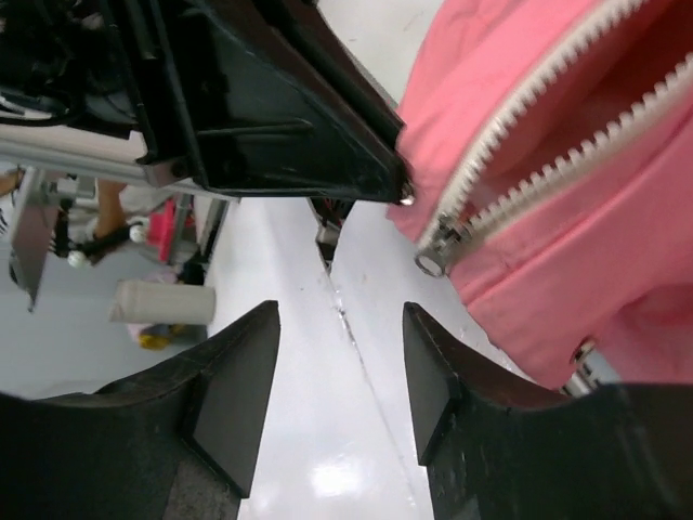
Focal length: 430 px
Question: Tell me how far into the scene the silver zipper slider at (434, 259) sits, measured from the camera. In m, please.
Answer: ~0.134m

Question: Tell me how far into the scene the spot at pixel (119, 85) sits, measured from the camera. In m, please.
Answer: ~0.191m

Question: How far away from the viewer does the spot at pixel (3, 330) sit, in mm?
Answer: ~1833mm

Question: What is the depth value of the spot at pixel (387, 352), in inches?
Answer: ~14.1in

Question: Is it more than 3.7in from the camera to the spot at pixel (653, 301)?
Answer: yes

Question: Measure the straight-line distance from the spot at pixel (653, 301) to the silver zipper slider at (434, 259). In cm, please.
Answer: ~9.7cm

